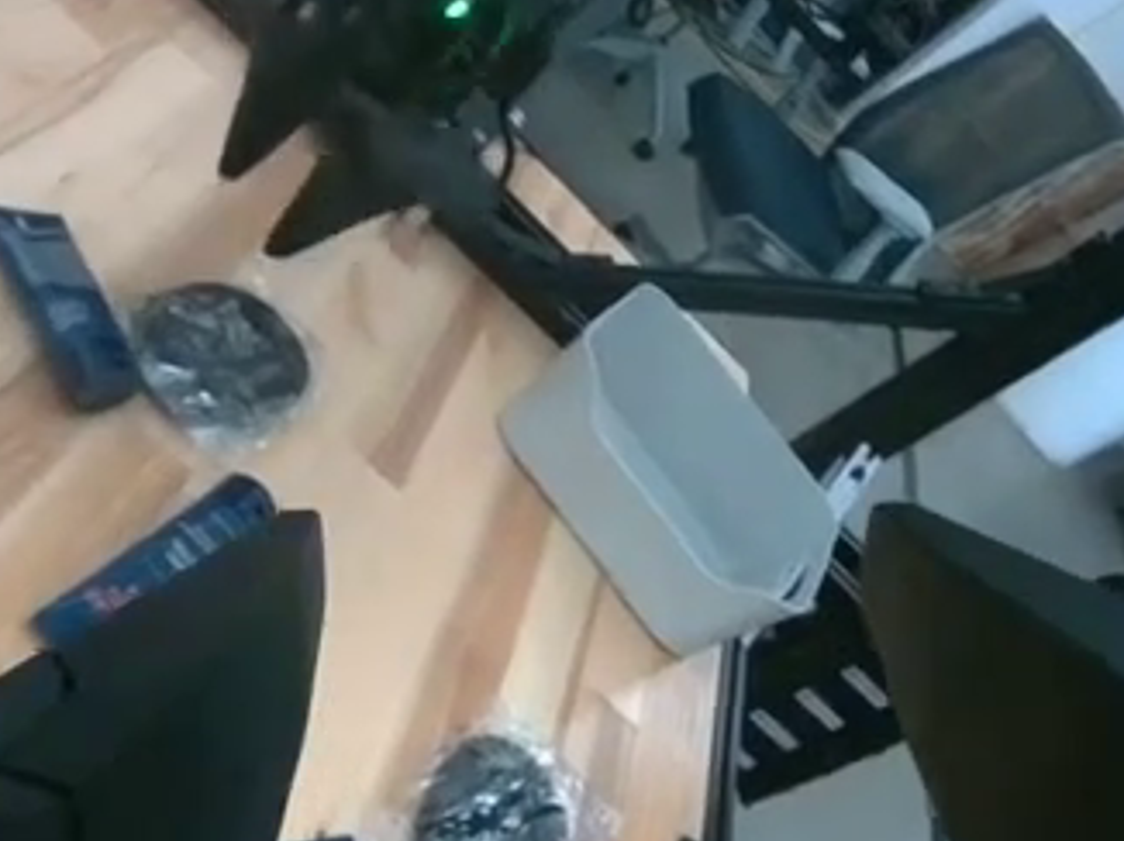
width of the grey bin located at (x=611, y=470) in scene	186 millimeters
